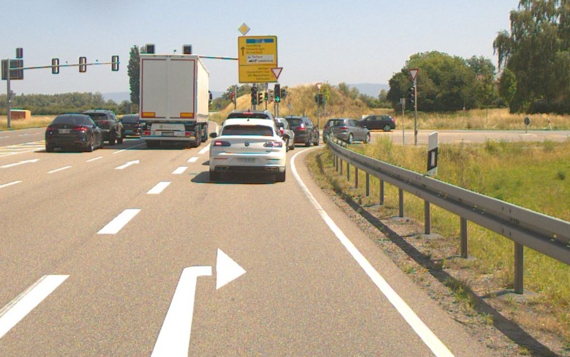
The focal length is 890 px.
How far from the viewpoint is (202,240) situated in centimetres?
1120

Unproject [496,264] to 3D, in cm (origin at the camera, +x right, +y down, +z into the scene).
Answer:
(220, 84, 943)

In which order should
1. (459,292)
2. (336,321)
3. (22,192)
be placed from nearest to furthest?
1. (336,321)
2. (459,292)
3. (22,192)

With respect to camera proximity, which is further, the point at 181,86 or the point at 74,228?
the point at 181,86

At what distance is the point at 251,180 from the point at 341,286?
42.5ft

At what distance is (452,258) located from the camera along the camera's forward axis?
32.9 ft

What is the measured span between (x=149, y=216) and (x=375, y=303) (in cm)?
677

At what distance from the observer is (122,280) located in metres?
8.34

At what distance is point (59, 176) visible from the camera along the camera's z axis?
22085mm

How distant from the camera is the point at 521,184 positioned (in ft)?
135

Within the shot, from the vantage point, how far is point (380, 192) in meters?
18.4

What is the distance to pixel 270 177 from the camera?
74.3 feet

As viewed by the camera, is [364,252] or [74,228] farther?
[74,228]

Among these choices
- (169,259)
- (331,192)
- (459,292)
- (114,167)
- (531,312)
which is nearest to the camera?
(531,312)

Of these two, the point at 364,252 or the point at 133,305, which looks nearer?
the point at 133,305

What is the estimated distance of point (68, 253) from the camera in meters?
9.84

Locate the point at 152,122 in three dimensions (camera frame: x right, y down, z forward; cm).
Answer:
(-579, -235, 3880)

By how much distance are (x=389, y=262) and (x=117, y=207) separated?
21.5 ft

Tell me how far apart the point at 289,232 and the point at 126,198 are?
5434mm

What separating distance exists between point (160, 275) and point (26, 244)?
2.75 m

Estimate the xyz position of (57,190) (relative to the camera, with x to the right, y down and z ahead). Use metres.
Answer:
(-4.60, 0.23, 17.90)

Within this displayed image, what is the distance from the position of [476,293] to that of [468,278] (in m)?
0.31

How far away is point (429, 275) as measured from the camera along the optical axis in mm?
9118
